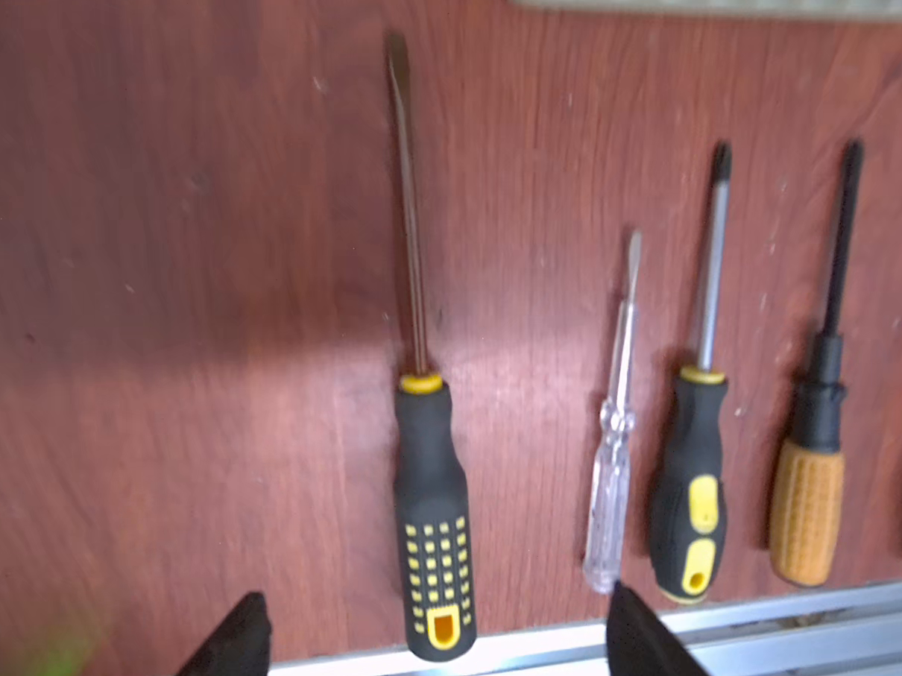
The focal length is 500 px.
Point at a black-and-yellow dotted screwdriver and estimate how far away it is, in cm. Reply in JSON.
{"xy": [431, 481], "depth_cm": 16.5}
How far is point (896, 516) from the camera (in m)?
0.230
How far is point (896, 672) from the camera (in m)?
0.255
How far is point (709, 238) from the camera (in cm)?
18.0
